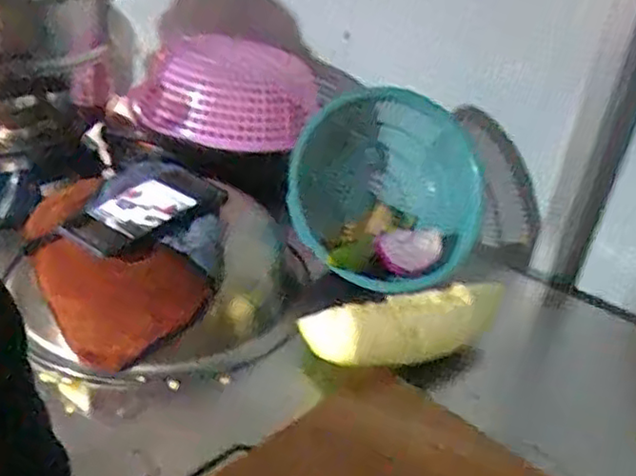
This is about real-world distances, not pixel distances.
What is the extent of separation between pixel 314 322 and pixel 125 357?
0.671ft

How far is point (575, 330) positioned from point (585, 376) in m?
0.071

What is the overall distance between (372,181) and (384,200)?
3.5 cm

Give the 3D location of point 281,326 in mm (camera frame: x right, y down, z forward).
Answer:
(-42, 101, 747)

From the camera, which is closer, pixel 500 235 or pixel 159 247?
pixel 159 247

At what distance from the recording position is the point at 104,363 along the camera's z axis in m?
0.691

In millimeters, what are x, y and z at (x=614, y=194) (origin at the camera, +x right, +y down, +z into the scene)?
(423, -62, 933)

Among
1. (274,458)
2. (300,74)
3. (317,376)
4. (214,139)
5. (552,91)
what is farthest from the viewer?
(300,74)

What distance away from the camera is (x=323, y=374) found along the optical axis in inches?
27.22

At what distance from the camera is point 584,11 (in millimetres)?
622

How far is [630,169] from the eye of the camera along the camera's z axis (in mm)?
865

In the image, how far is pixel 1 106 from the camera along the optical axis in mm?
897

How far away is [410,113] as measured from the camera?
35.16 inches

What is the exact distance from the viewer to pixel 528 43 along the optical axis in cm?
74.5

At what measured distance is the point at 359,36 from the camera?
1.071 m

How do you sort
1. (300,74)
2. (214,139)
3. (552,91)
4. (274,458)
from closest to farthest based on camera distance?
(274,458), (552,91), (214,139), (300,74)

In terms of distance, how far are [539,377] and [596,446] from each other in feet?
0.388

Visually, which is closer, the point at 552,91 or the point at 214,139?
the point at 552,91

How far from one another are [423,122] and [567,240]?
1.008 feet

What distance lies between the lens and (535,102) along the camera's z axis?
909 mm

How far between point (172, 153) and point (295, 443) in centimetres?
47.2

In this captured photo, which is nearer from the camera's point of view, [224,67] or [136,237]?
[136,237]

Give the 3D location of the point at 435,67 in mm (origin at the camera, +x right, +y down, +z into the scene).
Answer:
(172, -250, 957)
